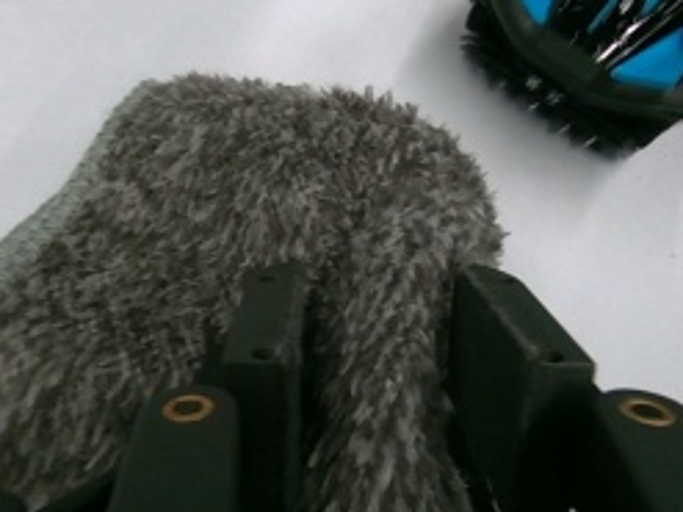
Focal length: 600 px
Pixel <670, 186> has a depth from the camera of 0.183 m.
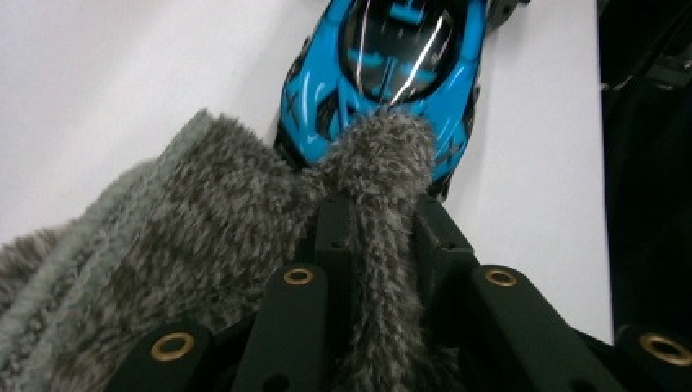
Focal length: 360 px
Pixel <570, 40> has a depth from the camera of 0.176 m.
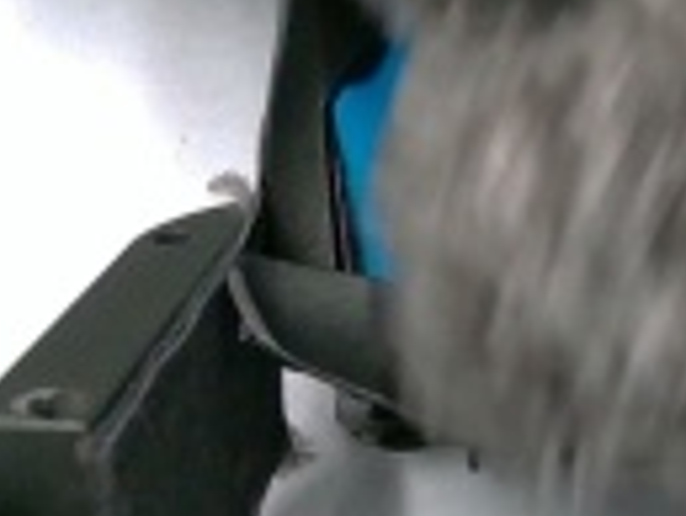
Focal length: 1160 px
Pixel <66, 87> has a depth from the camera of 0.140 m.
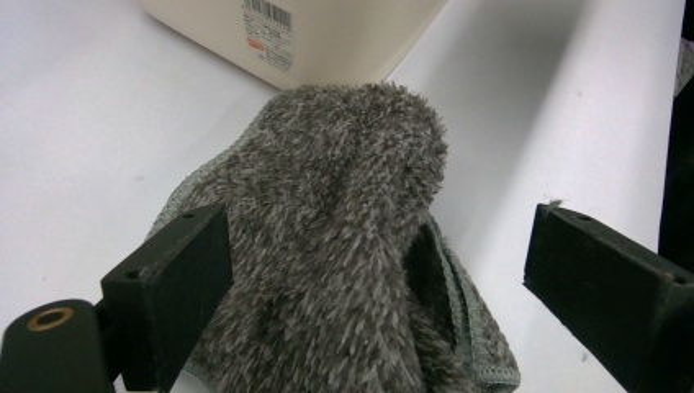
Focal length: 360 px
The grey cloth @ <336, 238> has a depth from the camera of 0.106 m.
